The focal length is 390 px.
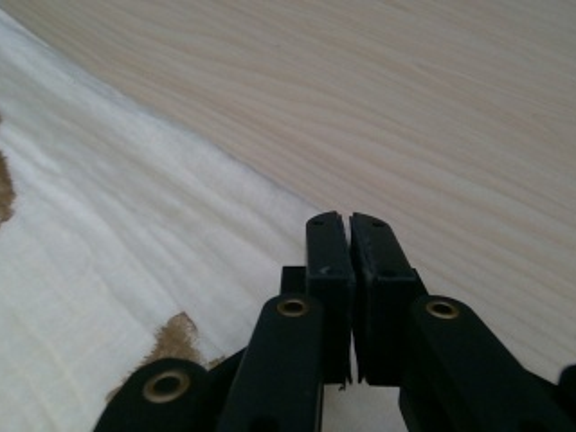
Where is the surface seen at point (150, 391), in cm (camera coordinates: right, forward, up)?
(-1.9, 5.6, -2.5)

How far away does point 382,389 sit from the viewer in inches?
5.16

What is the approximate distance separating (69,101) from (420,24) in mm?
227

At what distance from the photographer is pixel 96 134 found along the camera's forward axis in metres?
0.200

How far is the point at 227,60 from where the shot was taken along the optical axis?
238 millimetres

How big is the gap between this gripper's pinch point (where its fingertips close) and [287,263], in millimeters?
51

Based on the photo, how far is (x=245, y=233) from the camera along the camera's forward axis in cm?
16.7

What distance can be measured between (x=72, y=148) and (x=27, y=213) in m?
0.040

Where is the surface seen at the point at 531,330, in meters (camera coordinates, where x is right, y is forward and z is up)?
(0.092, 0.142, -0.043)

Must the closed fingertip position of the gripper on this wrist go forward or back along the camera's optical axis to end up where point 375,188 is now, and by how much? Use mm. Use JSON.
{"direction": "forward", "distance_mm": 70}

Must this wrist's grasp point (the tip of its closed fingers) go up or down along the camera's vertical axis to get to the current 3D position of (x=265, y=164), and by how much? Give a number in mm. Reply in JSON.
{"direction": "up", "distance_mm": 31}

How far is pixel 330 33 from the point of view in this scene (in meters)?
0.258

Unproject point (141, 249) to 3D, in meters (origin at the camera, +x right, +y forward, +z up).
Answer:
(-0.060, 0.162, -0.014)

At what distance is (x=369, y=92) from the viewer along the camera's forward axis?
22.3 centimetres

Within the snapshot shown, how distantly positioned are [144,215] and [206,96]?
82 millimetres

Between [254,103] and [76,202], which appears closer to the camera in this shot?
[76,202]

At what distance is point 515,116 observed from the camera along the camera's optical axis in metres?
0.213

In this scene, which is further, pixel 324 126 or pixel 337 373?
pixel 324 126

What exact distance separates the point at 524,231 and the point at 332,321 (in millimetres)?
134

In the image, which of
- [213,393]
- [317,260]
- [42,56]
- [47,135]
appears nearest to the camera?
[213,393]

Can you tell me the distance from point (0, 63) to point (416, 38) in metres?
0.256

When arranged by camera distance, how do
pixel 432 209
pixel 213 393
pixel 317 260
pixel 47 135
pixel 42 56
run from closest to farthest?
pixel 213 393
pixel 317 260
pixel 432 209
pixel 47 135
pixel 42 56

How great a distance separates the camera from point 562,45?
25.3 centimetres

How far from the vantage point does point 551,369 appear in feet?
0.440

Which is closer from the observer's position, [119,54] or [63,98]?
[63,98]

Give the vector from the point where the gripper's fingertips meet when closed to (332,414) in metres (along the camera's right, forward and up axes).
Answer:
(0.001, 0.015, -0.058)

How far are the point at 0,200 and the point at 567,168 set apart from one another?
26.8 centimetres
